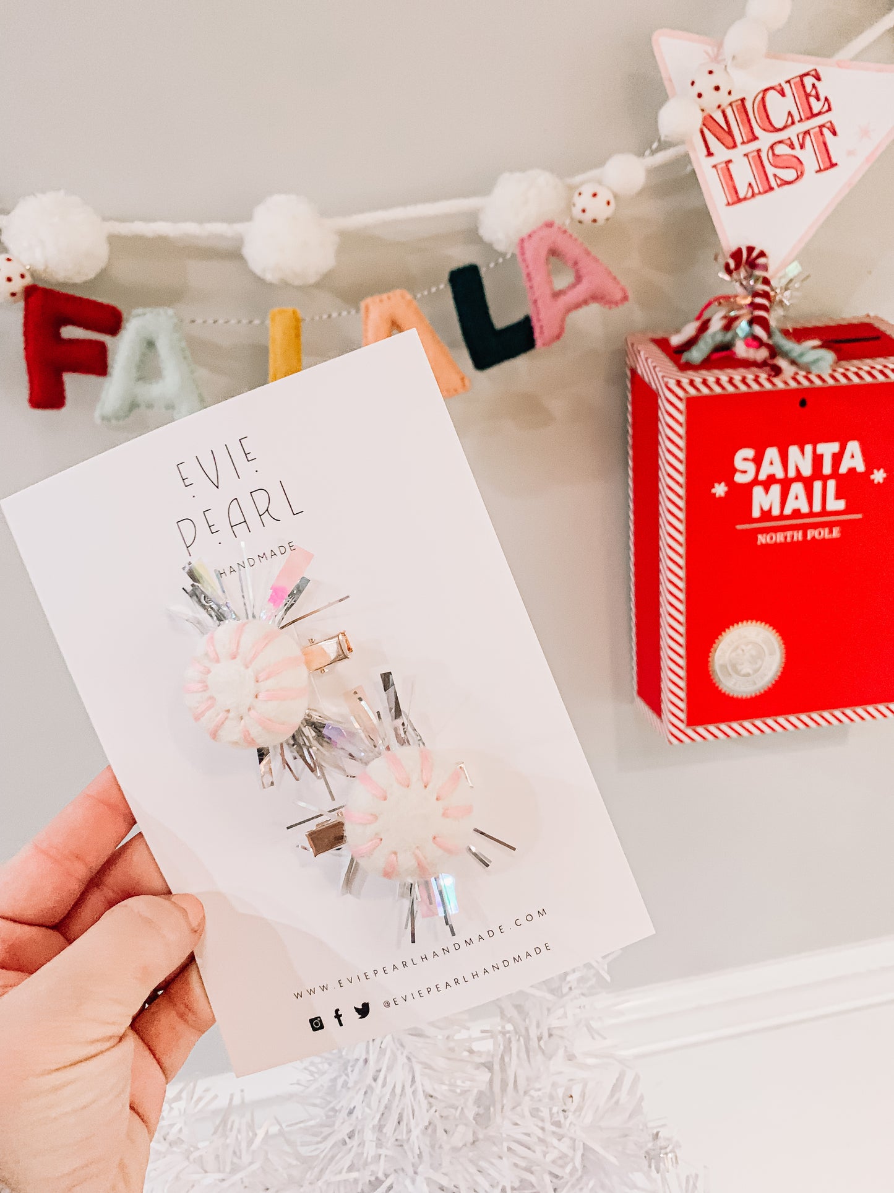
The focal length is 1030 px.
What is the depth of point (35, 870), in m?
0.74
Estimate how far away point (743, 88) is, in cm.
77.4
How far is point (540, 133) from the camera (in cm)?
81.7
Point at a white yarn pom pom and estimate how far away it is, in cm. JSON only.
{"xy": [289, 241], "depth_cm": 77.5}
